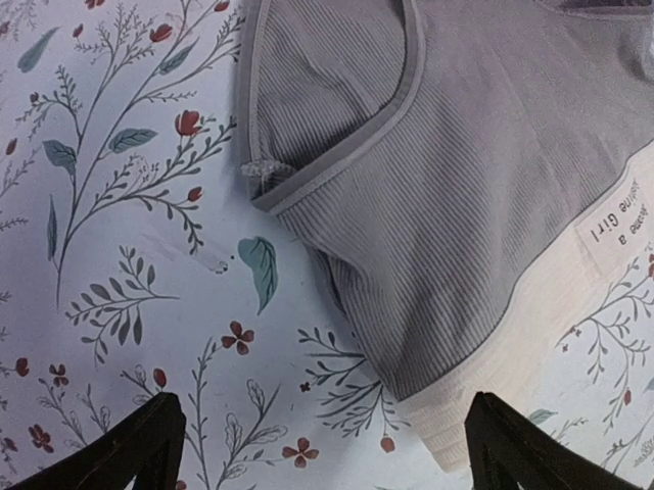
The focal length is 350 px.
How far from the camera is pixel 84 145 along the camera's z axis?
126mm

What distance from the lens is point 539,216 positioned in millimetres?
135

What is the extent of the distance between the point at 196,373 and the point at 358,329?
6.5cm

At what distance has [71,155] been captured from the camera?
4.94 inches

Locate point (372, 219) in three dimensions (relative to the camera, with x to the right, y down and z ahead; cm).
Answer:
(1.8, -0.8, 13.0)

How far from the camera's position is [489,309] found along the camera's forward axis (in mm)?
128

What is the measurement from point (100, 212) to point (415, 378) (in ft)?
0.467

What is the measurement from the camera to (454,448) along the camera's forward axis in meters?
0.108

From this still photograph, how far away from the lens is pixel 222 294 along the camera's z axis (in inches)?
4.97

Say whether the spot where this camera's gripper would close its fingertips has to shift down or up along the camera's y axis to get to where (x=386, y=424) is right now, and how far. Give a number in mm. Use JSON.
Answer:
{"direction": "down", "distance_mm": 23}

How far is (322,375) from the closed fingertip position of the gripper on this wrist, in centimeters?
3.3

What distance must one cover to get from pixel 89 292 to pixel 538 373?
0.201m

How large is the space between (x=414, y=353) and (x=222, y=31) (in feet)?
0.516

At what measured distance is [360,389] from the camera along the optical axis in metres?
0.127

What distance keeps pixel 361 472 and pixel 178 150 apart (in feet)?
0.503

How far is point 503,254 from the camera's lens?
0.434 ft

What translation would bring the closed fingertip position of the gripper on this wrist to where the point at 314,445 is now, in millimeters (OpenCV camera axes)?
(-4, 31, 31)

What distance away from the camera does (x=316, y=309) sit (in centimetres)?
12.8

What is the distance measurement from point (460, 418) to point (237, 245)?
10.7 cm

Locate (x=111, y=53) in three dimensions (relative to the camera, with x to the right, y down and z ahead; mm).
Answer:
(-102, -90, 129)

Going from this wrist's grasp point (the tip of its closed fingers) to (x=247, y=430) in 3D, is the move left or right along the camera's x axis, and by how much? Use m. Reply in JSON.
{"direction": "left", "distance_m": 0.031}

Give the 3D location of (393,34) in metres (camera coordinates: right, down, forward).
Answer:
(0.031, -0.093, 0.136)
